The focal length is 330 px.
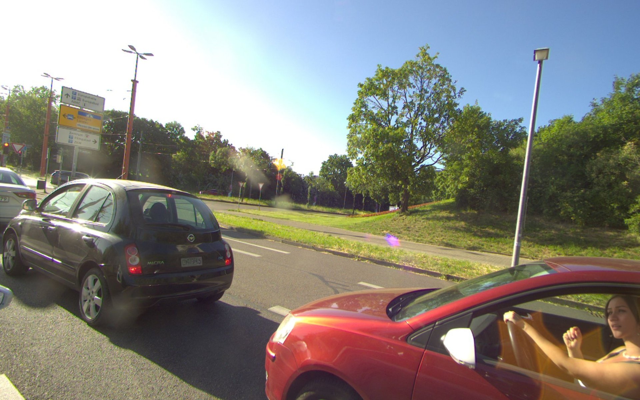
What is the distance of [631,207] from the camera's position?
15563mm

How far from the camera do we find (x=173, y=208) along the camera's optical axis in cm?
393

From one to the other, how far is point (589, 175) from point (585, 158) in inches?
109

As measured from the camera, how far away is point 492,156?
20.4 meters

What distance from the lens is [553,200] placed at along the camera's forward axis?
59.5 feet

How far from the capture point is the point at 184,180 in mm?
70846

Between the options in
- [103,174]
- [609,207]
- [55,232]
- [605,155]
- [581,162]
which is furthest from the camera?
[103,174]

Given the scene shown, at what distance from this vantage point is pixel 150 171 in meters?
69.4

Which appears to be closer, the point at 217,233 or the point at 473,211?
the point at 217,233

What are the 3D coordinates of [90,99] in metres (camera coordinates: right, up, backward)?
(-14.26, 6.50, -20.34)

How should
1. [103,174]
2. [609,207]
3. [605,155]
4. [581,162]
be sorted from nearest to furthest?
1. [609,207]
2. [605,155]
3. [581,162]
4. [103,174]

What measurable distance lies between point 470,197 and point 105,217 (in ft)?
69.5

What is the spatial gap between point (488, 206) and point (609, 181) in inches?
222

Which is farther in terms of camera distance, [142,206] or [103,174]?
[103,174]

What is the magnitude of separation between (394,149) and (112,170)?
200ft

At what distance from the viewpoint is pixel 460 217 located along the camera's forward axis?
2052 centimetres

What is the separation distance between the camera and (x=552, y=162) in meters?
19.1

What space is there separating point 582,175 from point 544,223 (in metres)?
3.63

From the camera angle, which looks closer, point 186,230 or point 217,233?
point 186,230

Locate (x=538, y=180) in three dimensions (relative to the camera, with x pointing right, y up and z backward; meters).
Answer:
(12.57, 1.57, -19.05)

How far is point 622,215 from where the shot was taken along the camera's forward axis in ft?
51.9

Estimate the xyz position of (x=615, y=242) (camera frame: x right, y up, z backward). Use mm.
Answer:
(13214, -1470, -14805)

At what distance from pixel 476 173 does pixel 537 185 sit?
4.15 metres
